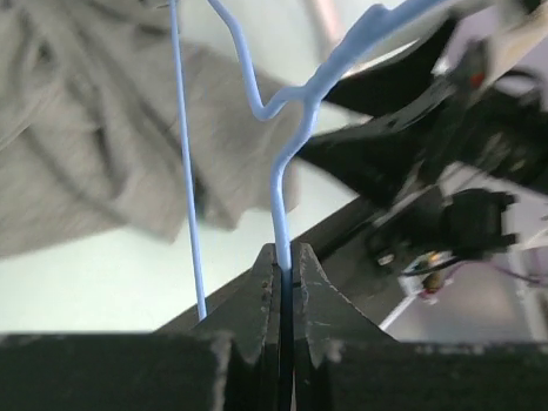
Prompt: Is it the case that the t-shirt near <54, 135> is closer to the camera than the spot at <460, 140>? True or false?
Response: false

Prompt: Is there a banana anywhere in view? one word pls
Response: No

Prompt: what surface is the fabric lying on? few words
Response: a white tabletop

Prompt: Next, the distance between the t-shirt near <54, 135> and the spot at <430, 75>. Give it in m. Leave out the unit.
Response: 0.290

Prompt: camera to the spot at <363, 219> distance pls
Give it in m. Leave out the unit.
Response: 0.600

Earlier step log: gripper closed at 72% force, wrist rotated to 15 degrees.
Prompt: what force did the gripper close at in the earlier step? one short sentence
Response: The gripper closed at 72% force.

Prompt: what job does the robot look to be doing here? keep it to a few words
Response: putting a garment on a hanger

